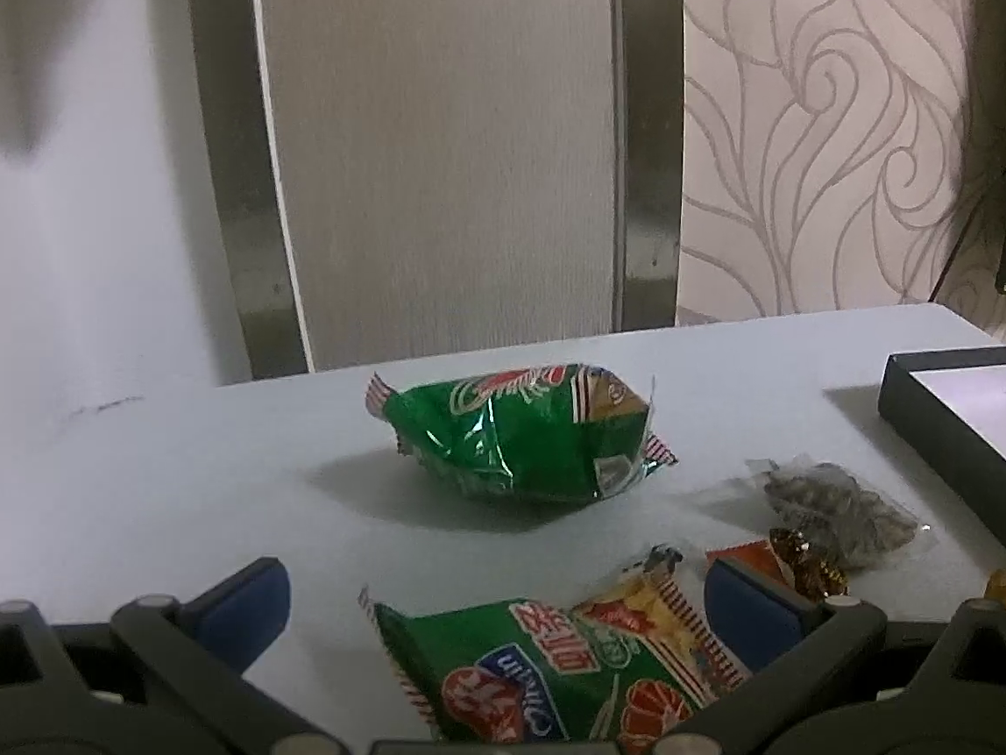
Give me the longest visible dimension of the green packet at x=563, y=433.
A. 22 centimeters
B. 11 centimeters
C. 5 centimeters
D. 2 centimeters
B
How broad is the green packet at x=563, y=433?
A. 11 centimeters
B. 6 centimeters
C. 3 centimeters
B
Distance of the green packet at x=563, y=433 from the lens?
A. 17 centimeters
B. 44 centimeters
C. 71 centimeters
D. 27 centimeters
D
